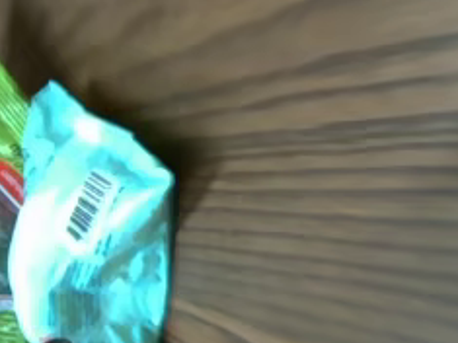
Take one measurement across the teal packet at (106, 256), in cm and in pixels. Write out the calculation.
Physical span ~ 6.0 cm
Endpoints: (12, 245), (170, 265)
Span in the image = sqrt((170 - 12)**2 + (265 - 245)**2) = 159 px
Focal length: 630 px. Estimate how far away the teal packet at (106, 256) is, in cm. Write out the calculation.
Distance from the camera = focal length * physical span / span in the image = 630 * 6.0 / 159 = 23.8 cm
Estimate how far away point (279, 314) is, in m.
0.23
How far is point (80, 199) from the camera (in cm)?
22.9
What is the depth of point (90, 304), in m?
0.24
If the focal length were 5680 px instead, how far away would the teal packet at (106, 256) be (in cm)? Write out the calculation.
Distance from the camera = focal length * physical span / span in the image = 5680 * 6.0 / 159 = 214.3 cm
